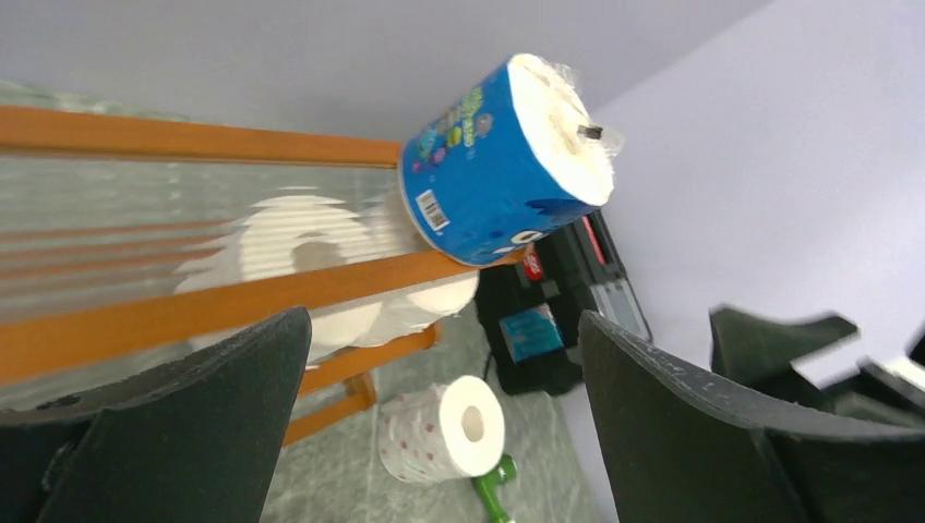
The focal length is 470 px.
[request] Compute the lateral displacement of the blue-wrapped paper towel roll from the center of the fingertips.
[reply] Right 0.030 m
[request] How far ahead of the fingertips is the blue-wrapped paper towel roll, measured along the gripper's pointing direction?
[reply] 0.131 m
